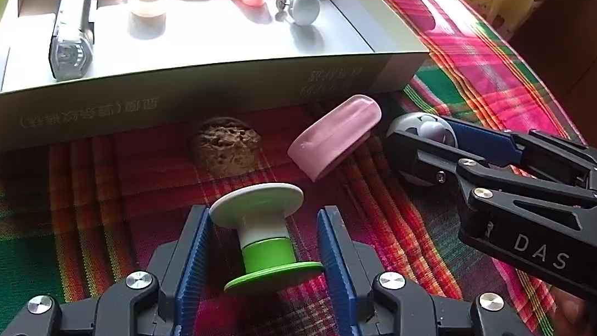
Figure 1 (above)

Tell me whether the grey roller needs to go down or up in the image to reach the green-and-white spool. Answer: down
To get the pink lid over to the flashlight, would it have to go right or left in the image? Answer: left
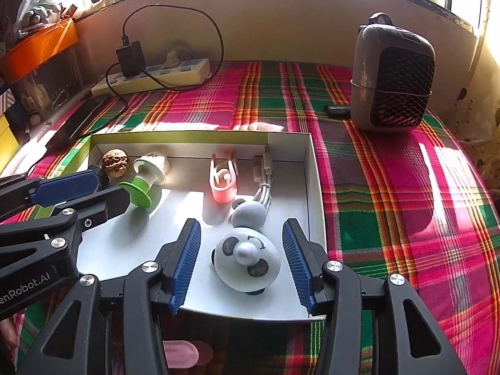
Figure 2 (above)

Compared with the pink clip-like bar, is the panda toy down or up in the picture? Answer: down
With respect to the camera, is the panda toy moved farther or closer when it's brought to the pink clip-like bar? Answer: farther
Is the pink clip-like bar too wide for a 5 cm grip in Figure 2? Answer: nope
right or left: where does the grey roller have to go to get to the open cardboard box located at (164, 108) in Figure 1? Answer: left
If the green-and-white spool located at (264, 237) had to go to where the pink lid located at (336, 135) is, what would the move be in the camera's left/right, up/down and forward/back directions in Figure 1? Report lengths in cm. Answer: right 3.1 cm, up 3.2 cm and forward 3.7 cm
